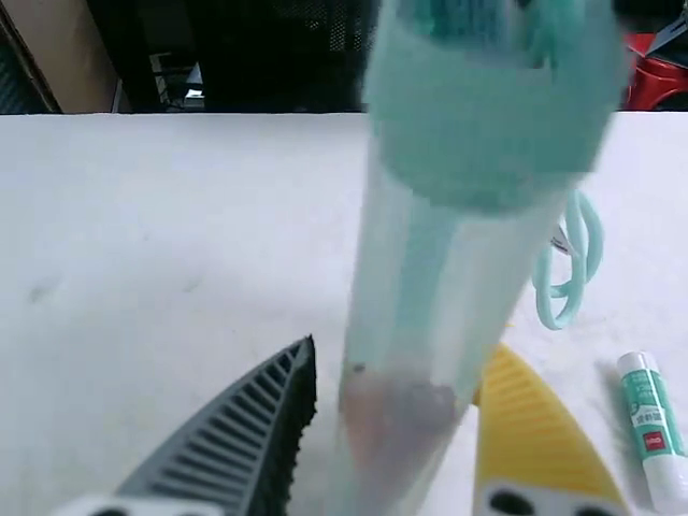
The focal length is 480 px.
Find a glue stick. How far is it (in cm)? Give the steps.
Position in the image: (650, 420)
Opposite edges: (634, 438), (675, 426)
Apparent size = √((675 − 634)² + (438 − 426)²) = 43 px
Physical size ≈ 2.0 cm
Distance = focal length × physical size / apparent size = 480 × 2.0 / 43 = 22.3 cm
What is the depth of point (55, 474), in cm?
21.8
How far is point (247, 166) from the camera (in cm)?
39.7
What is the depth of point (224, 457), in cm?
8.7
